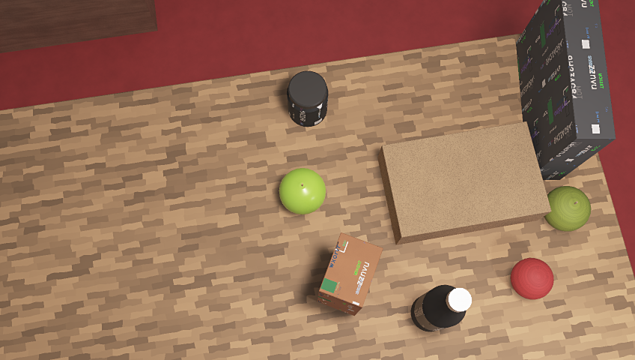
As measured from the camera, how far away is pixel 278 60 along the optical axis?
2.228 m

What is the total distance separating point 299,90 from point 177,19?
4.336 ft

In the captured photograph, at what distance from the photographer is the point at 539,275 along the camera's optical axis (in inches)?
40.89

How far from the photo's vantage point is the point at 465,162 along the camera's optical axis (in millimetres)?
1082

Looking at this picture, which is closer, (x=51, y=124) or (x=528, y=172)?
(x=528, y=172)

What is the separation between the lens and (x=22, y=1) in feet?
6.424

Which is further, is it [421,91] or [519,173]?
[421,91]

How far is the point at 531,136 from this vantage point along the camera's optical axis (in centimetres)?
113.2

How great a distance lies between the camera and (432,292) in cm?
94.9

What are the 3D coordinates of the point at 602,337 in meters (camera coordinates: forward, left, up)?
(1.080, -0.463, -0.255)

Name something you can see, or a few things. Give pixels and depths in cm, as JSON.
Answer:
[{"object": "jar", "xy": [307, 98], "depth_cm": 108.2}, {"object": "box", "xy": [564, 85], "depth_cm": 98.4}]

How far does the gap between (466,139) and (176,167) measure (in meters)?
0.494

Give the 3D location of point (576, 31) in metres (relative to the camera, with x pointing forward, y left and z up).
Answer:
(0.985, -0.384, 0.219)

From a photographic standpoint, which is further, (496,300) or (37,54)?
(37,54)

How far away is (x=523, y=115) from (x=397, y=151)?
0.259 metres

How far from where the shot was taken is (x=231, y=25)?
2261mm

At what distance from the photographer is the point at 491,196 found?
42.02 inches

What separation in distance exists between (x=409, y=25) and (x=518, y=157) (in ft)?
4.203
